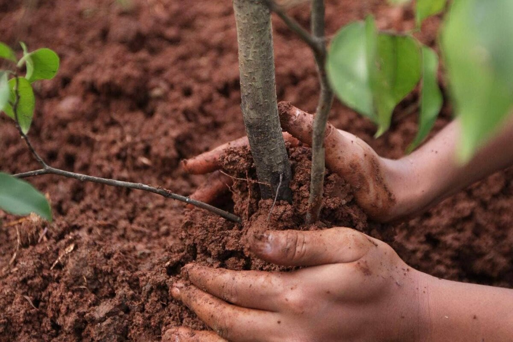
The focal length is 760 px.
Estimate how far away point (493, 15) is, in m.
0.361
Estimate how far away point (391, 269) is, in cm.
61.6
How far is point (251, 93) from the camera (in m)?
0.603
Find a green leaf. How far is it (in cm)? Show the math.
Location: (372, 69)
Endpoints: (351, 23), (389, 124)
Span in the image = √((389 − 351)² + (124 − 23)²) = 108 px
Real span ≈ 6.0 cm
Depth = focal length × real span / span in the image = 760 × 6.0 / 108 = 42.2 cm
